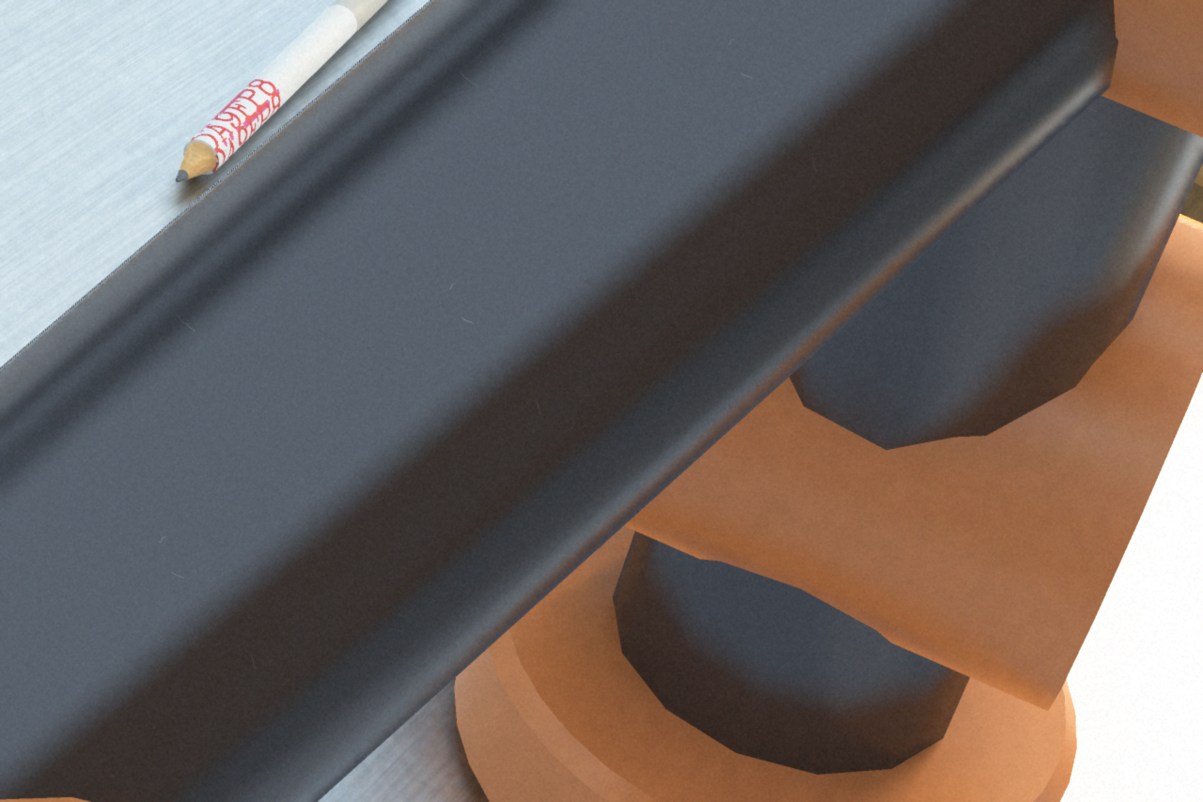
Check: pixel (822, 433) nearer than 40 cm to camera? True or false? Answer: False.
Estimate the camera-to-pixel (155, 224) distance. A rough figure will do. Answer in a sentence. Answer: The distance from the camera to pixel (155, 224) is 87 cm.
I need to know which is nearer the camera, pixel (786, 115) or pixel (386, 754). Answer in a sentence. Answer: From the camera's viewpoint, the closer of pixel (786, 115) and pixel (386, 754) is pixel (786, 115).
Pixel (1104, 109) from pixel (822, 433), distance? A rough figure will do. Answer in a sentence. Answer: A string stretched from pixel (1104, 109) to pixel (822, 433) would measure 12 cm.
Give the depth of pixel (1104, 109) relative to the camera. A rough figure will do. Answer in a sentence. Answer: The range from the camera to pixel (1104, 109) is 56 cm.
